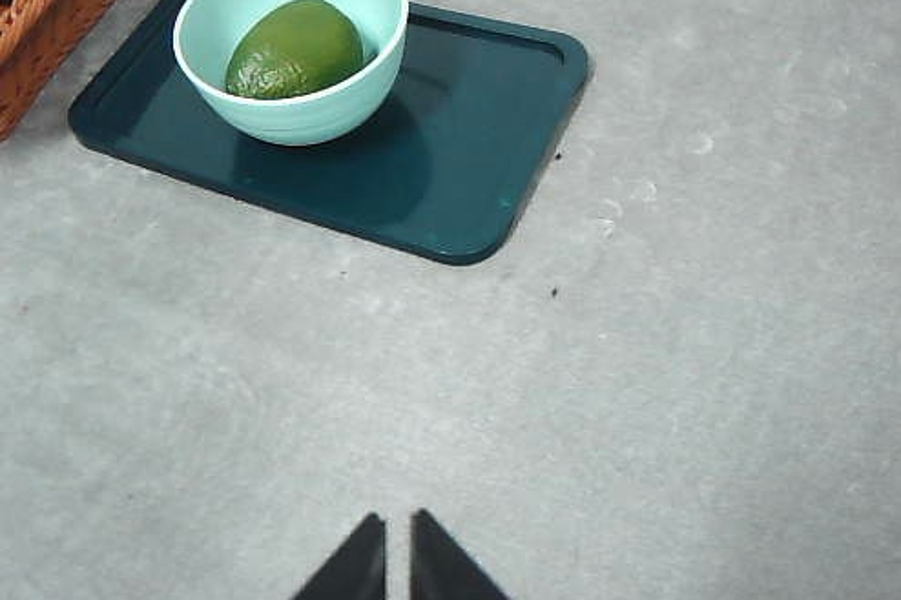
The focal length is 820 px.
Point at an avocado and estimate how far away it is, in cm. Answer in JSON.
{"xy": [292, 51], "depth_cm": 41.5}
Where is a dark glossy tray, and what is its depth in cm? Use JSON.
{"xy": [498, 146], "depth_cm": 43.2}
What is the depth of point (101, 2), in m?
0.523
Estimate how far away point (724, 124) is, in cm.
42.8
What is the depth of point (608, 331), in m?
0.374
